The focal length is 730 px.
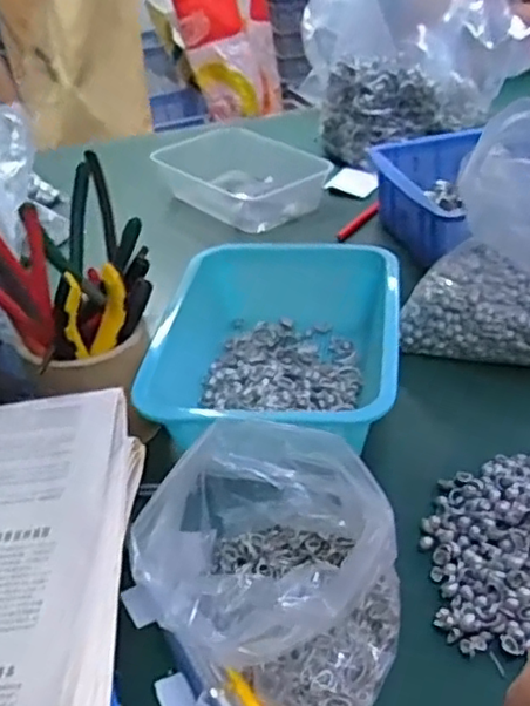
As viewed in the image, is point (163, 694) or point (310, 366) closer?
point (163, 694)

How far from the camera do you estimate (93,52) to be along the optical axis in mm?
1683

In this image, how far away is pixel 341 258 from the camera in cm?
69.3

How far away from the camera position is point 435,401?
0.610 m

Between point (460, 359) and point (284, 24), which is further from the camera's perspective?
point (284, 24)

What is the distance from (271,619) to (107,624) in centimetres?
9.0

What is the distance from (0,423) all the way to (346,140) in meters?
0.679

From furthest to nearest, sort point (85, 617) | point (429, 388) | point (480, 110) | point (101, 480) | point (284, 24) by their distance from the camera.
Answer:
point (284, 24) → point (480, 110) → point (429, 388) → point (101, 480) → point (85, 617)

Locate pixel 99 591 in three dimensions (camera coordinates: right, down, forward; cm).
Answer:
(-7.9, 11.5, 34.3)

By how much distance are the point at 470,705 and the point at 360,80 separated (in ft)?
2.578

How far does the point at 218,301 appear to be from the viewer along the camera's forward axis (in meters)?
0.719

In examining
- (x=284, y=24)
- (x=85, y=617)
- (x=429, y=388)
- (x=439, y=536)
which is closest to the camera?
(x=85, y=617)

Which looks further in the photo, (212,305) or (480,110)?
(480,110)

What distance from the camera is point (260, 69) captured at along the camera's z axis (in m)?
2.279

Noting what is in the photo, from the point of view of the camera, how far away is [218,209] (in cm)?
93.6

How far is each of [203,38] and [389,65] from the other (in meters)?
1.314

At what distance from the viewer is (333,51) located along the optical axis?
107.6 centimetres

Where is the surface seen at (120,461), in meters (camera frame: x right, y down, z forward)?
(-0.081, 0.063, 0.417)

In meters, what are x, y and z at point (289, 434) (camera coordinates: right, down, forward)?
(0.015, 0.051, 0.442)

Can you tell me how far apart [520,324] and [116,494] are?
372mm

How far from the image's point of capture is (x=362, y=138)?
966 mm

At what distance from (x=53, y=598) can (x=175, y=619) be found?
0.066 meters

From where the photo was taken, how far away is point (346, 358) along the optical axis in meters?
0.655
